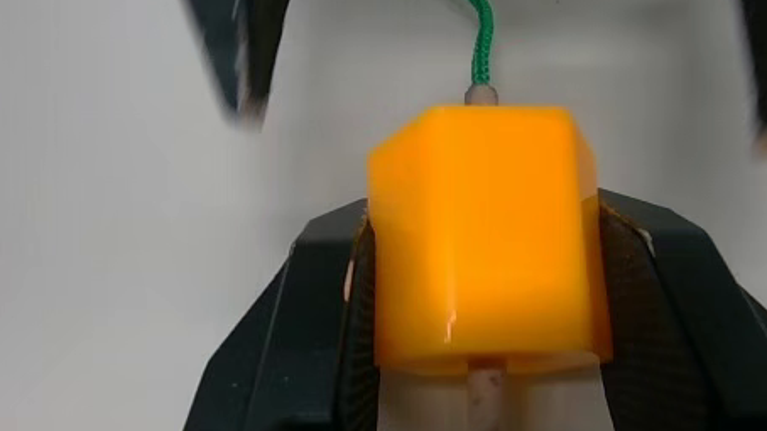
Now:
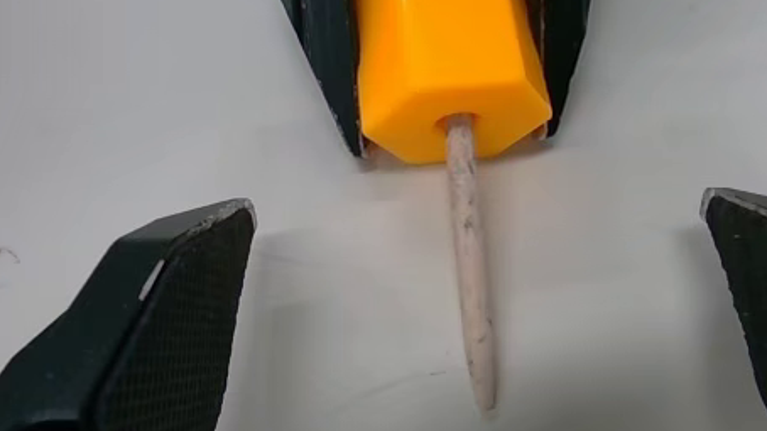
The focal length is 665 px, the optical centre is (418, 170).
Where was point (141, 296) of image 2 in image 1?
on the gripper
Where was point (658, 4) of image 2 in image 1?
[757, 183]
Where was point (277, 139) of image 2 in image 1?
hidden
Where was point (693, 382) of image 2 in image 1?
out of view
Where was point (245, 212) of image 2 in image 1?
on the gripper
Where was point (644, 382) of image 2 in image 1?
out of view
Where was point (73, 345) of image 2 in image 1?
on the gripper
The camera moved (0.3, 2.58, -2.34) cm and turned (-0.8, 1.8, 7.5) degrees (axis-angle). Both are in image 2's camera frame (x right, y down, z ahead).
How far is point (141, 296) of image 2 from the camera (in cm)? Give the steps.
In image 1: it moves with the camera, so can't triangulate
Depth ≈ 6.6 cm
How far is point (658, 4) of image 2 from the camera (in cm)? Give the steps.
In image 1: (757, 183)
Lens distortion: small
Corrected for the turn = (757, 183) rotated by (0.8, -1.8, -7.5) degrees = (729, 131)
Parallax in y = 131 − 4 = 127 px
Pixels from centre = 131 − 170 = -39 px
Depth = (focal length × move down − pixels from centre × move ahead) ÷ parallax = (665 × 2.58 − (-39) × (-2.34)) ÷ 127 = (1715.7 − 91.26) ÷ 127 = 1624.44 ÷ 127 = 12.8 cm
